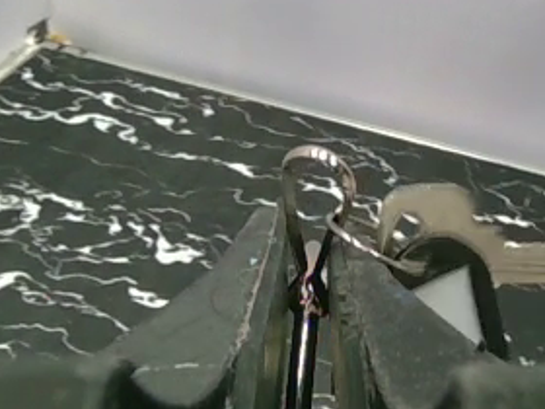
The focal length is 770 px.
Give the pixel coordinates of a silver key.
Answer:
(464, 230)

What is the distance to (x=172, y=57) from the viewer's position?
0.909 m

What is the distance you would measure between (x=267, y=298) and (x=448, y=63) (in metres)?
0.715

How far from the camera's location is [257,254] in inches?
4.53

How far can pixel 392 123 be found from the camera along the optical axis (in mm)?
849

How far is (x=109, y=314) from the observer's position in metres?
0.614

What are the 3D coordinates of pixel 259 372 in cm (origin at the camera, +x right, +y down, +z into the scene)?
(-0.1, 1.6, 7.4)

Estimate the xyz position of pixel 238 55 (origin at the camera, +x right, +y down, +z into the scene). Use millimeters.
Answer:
(-39, -171, 870)

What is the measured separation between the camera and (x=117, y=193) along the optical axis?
0.715m

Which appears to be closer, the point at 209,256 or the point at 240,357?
the point at 240,357

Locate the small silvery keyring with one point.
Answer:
[318, 172]

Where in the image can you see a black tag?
[464, 300]

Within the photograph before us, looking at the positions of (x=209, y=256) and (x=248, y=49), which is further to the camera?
(x=248, y=49)

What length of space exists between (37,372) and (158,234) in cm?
65.1

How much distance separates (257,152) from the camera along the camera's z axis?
76.7 cm

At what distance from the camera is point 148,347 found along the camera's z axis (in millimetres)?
83

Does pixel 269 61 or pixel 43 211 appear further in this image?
pixel 269 61

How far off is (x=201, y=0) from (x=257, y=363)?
2.638 ft

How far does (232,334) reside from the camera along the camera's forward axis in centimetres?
8.7

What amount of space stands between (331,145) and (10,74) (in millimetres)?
367
